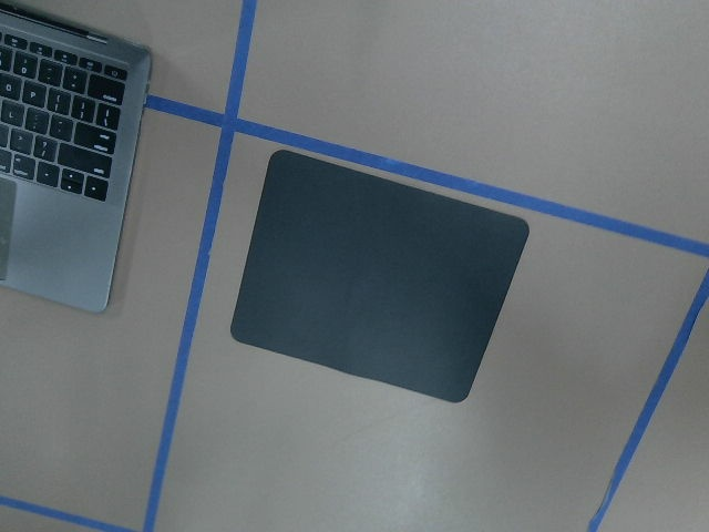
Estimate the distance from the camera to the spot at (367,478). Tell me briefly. 0.464m from the camera.
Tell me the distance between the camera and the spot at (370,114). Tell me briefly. 0.382m.
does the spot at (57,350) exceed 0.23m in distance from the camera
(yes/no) yes
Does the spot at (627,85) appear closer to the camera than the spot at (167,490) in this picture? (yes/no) yes
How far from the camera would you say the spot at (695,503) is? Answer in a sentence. The spot at (695,503) sits about 0.455m away.
